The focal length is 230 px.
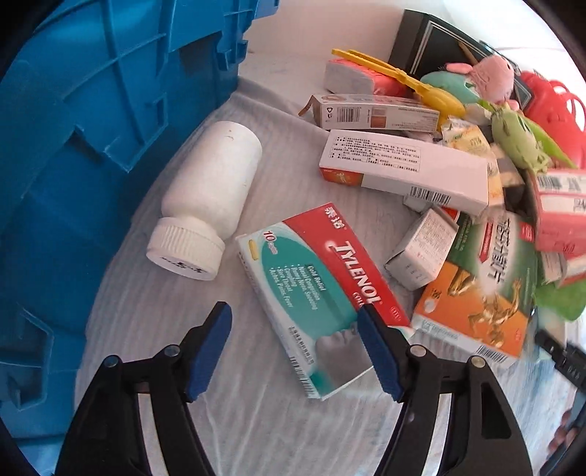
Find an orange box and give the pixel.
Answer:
(473, 311)

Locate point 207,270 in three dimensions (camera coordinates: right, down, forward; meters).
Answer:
(-0.044, 0.012, 0.112)

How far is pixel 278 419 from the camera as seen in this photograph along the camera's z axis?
0.335 feet

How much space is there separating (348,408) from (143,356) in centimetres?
13.2

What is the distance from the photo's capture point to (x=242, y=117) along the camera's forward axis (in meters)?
0.208

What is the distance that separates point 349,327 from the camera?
0.360ft

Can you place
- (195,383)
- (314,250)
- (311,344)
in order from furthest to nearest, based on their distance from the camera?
(314,250) → (311,344) → (195,383)

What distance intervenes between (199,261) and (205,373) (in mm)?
56

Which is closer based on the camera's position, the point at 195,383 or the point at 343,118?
the point at 195,383

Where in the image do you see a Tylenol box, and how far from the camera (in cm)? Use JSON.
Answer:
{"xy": [319, 289], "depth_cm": 11.8}

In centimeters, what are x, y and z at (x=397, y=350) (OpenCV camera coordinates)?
(4.1, 4.0, 7.4)

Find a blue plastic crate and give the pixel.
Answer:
(73, 147)

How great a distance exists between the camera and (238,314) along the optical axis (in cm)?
12.7

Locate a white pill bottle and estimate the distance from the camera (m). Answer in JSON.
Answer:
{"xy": [205, 198], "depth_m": 0.108}

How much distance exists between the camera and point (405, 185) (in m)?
0.142

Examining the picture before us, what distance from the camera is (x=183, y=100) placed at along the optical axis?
0.432 feet

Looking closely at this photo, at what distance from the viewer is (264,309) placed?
12.6 cm

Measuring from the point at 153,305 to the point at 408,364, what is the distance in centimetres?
14.4

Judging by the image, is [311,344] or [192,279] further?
[192,279]

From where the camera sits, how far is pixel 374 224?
164mm

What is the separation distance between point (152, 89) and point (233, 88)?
187 mm
